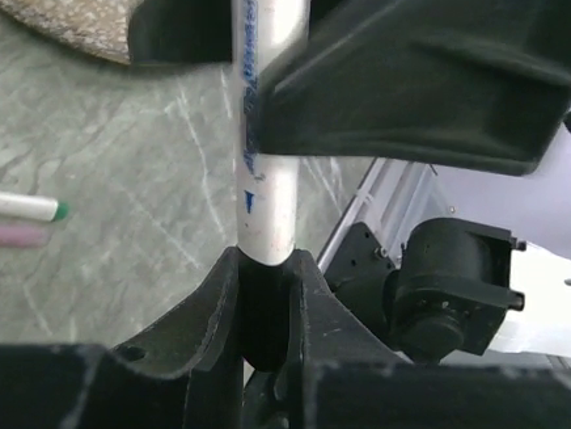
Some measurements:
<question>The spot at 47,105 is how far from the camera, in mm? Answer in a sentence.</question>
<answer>The spot at 47,105 is at a depth of 307 mm.</answer>
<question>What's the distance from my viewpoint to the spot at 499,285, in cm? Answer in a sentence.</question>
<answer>The z-distance from the camera to the spot at 499,285 is 32.4 cm.</answer>
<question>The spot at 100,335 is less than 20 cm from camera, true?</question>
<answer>no</answer>
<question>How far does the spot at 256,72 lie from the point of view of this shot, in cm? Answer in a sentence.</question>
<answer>In camera coordinates, the spot at 256,72 has a depth of 8.9 cm.</answer>
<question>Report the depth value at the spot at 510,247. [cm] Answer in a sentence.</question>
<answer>The distance between the lens and the spot at 510,247 is 33.8 cm.</answer>
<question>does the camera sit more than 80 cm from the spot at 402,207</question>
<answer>no</answer>
